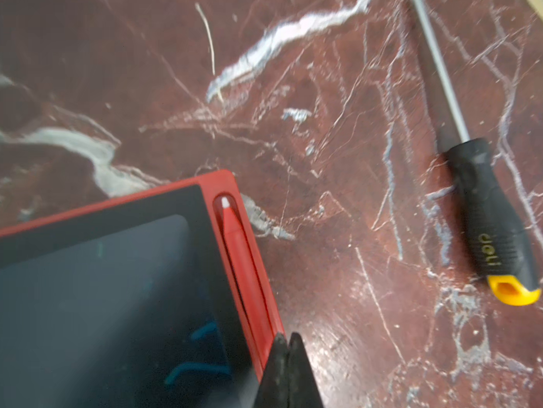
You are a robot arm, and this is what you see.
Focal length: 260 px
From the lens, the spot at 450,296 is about 5.6 inches away.
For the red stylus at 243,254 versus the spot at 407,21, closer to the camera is the red stylus at 243,254.
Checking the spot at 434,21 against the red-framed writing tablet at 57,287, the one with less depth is the red-framed writing tablet at 57,287.
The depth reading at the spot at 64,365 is 3.8 inches.
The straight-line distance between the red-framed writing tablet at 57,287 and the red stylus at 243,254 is 2.6 inches.
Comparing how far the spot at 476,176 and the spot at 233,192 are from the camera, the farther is the spot at 476,176.
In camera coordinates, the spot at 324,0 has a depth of 5.8 inches.
